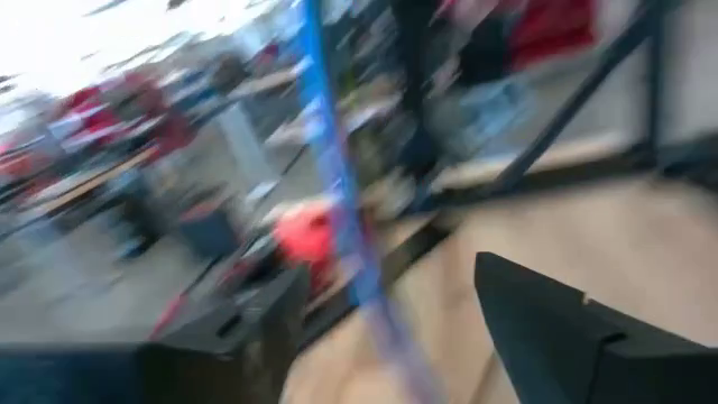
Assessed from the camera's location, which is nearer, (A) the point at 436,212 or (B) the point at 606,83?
(B) the point at 606,83

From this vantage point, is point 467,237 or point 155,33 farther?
point 155,33

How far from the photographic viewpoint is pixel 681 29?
484mm

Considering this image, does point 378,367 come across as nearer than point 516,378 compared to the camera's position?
No

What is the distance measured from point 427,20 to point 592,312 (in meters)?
0.47

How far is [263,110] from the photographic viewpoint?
4.06 m

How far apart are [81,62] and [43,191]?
130.4 centimetres

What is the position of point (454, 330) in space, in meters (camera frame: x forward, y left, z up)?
(0.425, -0.110, -0.147)

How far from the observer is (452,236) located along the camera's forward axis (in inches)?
23.67

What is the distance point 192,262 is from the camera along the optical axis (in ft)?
9.98

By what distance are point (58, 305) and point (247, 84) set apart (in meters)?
2.69

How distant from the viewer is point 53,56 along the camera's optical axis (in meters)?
3.43

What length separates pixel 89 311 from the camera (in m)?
2.77

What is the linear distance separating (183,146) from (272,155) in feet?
3.17

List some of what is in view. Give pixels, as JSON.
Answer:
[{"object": "blurred blue strand", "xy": [332, 192]}]

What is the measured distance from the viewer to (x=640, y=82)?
525 millimetres

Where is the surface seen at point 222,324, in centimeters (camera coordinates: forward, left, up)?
(6.2, 2.4, -2.1)

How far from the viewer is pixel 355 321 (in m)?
0.49
